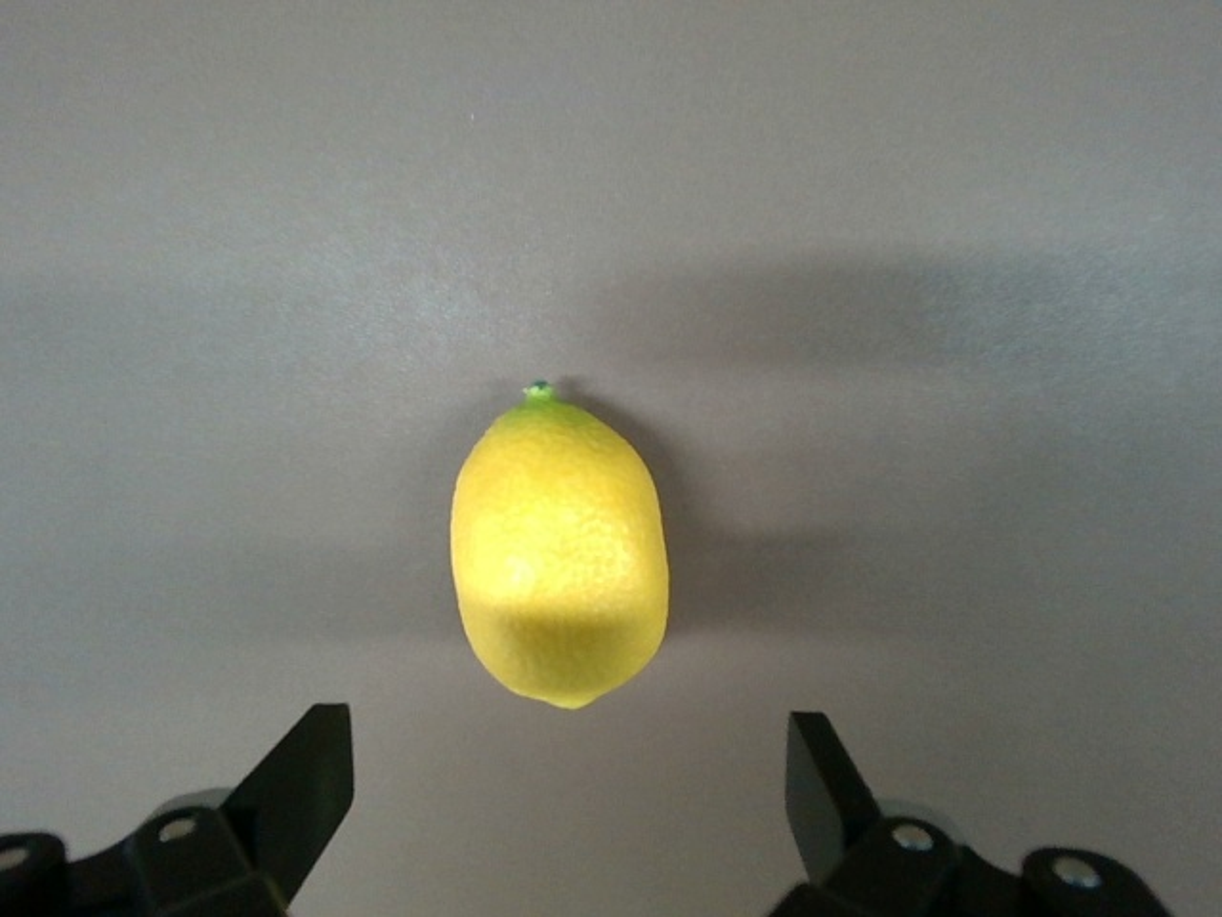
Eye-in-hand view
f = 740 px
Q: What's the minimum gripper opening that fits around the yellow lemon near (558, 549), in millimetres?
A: 56 mm, roughly.
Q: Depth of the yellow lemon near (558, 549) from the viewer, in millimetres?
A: Its depth is about 183 mm.
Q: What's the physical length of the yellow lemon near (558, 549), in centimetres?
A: close to 8.9 cm
